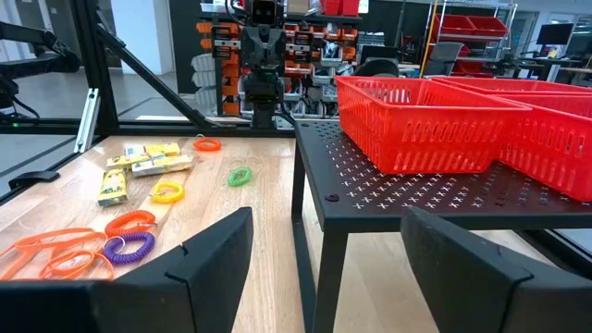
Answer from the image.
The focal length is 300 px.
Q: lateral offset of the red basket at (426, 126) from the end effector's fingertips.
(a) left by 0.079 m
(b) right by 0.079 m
(b)
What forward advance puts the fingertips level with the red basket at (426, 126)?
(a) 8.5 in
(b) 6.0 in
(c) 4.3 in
(c)
